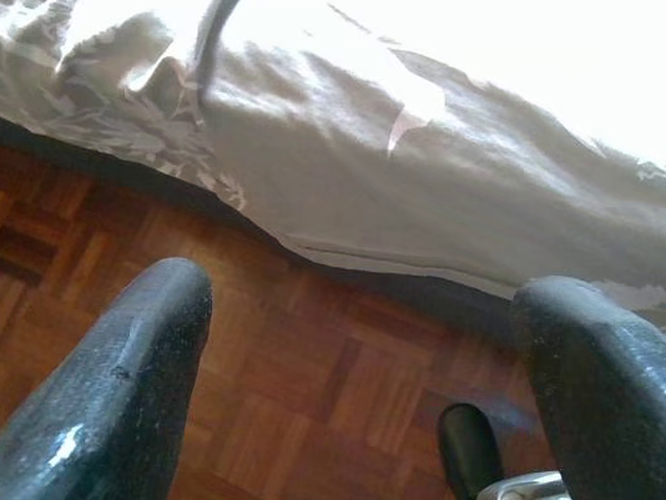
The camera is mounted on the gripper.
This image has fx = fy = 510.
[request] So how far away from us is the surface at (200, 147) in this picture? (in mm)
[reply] 396 mm
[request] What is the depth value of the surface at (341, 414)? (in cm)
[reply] 69.7 cm
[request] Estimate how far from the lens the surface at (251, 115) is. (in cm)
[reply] 35.0 cm
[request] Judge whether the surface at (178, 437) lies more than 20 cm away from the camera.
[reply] no
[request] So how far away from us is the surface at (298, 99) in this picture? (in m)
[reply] 0.336 m
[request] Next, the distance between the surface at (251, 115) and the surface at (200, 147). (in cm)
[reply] 6.7 cm
